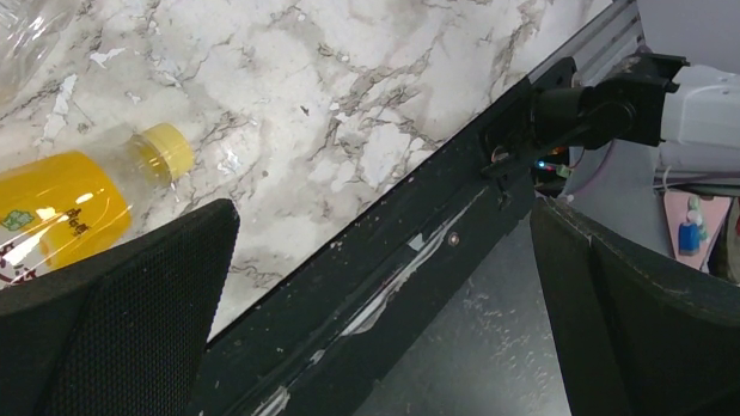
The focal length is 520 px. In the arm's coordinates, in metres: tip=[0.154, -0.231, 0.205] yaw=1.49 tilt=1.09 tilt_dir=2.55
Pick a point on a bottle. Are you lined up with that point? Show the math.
Bottle: at (46, 214)
Spot straight below the gripper: (168, 181)
Error right in the image ~ -0.057 m
Error up in the image ~ -0.011 m
Image right, in the arm's axes = (cos(yaw), sin(yaw)) = (cos(1.49), sin(1.49)) = (0.081, 0.997)
Image up, in the arm's axes = (-sin(yaw), cos(yaw)) = (-0.997, 0.081)
Move = error right * image right + error up * image up = -0.057 * (0.081, 0.997) + (-0.011) * (-0.997, 0.081) = (0.006, -0.058) m
New position = tip + move = (0.154, -0.231) + (0.006, -0.058) = (0.160, -0.289) m
Distance to move = sqrt(0.006**2 + (-0.058)**2) = 0.058 m
Lined up (within 0.02 m)? 0.058 >= 0.02, so no
